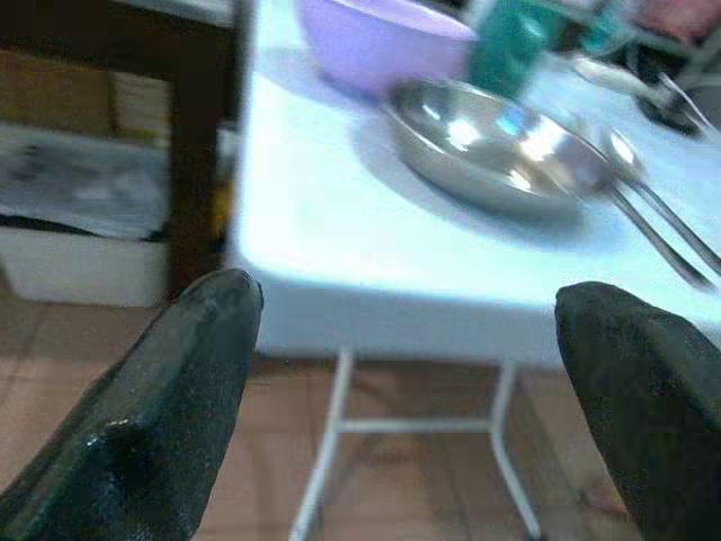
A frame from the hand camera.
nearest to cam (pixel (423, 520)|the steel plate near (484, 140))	the steel plate near (484, 140)
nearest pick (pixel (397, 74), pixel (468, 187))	pixel (468, 187)
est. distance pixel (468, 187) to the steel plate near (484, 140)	89 mm
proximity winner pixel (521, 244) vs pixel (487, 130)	pixel (521, 244)
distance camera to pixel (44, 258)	908 mm
